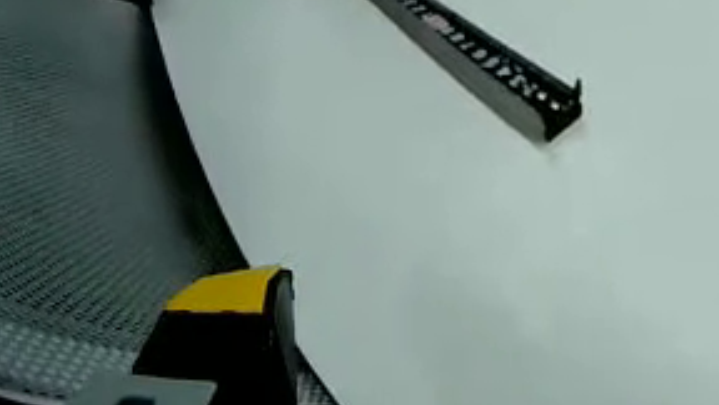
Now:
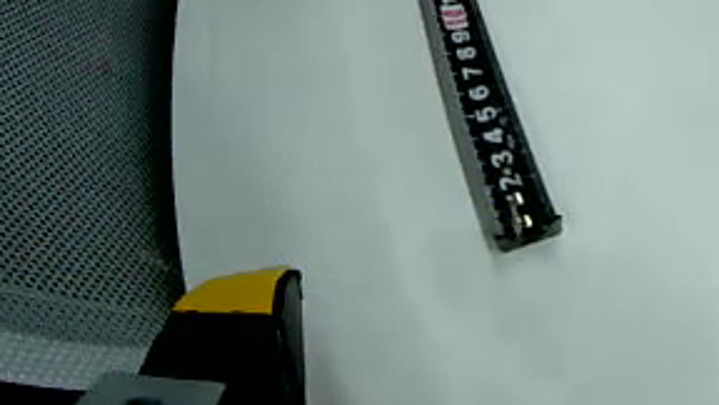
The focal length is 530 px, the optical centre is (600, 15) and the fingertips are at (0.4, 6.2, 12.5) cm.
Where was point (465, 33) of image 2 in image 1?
[451, 28]
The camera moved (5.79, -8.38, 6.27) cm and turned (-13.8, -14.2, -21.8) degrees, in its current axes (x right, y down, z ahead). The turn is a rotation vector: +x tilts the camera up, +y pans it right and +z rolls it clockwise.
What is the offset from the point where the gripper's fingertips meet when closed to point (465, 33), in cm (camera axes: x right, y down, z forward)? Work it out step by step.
Same point in image 1: (451, 28)
Lens distortion: small
Without the rotation = (451, 28) rotated by (13.8, 14.2, 21.8) degrees = (611, -129)
Shift in y = -129 - 33 = -162 px
Pixels from centre = -129 - 15 = -144 px
Depth = (focal length * move down - pixels from centre * move ahead) / shift = (530 * (-8.38) - (-144) * 6.27) / (-162) = (-4441.4 - (-902.88)) / (-162) = -3538.52 / (-162) = 21.8 cm
Right of the camera = (x - centre x) * depth / focal length = (465 - 600) * 21.8 / 530 = -5.6 cm
Down from the camera = (y - centre y) * depth / focal length = (33 - 15) * 21.8 / 530 = 0.7 cm
Offset = (right, down, depth) - fingertips = (-5.6, 0.7, 21.8) - (0.4, 6.2, 12.5) = (-6.0, -5.5, 9.3) cm
Is that point where the fingertips would close? no
